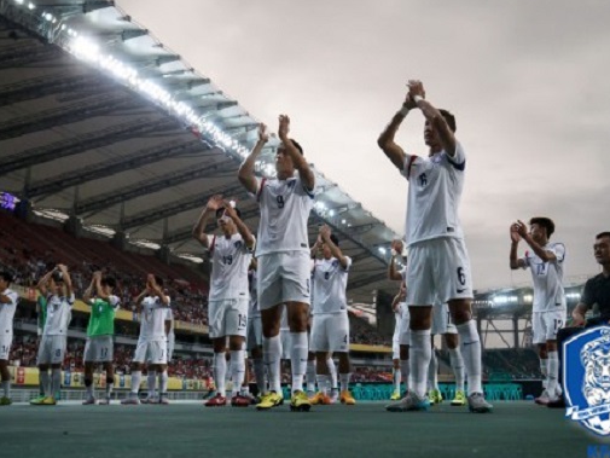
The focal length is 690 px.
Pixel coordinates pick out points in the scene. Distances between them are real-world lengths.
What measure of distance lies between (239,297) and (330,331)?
2156 millimetres

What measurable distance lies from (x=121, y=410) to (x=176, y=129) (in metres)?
23.8

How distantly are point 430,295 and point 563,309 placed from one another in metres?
5.00

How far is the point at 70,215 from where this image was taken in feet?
134

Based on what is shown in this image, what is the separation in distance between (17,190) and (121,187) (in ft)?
17.6

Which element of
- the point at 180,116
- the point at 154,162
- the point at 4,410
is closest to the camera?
the point at 4,410

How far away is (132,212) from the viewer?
1632 inches

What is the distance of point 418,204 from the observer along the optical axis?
6.01 meters

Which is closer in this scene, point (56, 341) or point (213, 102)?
point (56, 341)

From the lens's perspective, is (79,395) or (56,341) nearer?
(56,341)

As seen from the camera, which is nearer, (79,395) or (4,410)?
(4,410)

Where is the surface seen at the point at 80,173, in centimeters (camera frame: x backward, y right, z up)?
(-3398, -1124, 278)

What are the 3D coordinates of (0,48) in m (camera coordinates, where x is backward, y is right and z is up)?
(-23.08, -10.39, 6.14)

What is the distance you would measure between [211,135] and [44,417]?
26138 mm

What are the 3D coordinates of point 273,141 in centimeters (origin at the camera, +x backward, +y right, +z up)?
(-3529, -162, 448)

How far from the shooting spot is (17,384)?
21.3 metres

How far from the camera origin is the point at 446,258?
5.73 m

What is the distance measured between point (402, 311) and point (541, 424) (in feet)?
28.3

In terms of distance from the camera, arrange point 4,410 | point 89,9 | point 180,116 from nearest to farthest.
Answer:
point 4,410 < point 89,9 < point 180,116

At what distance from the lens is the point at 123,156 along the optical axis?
33021 mm

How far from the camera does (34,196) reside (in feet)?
117

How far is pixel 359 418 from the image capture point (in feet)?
16.3

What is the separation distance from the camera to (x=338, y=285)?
1088cm
